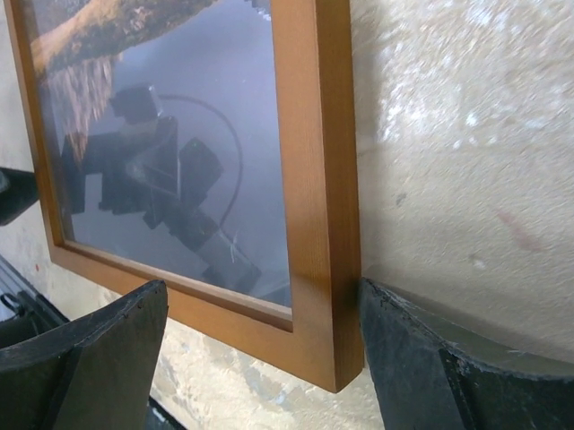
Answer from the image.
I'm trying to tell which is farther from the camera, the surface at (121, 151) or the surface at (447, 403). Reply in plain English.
The surface at (121, 151) is further away.

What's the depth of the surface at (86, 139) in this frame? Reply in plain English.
Approximately 288 mm.

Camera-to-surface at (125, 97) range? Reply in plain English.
Approximately 238 mm.

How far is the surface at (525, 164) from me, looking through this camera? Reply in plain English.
Somewhere near 111 mm.

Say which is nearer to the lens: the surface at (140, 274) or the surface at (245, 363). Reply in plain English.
Pretty sure it's the surface at (245, 363).

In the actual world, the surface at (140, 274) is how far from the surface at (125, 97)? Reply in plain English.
I get 114 mm.

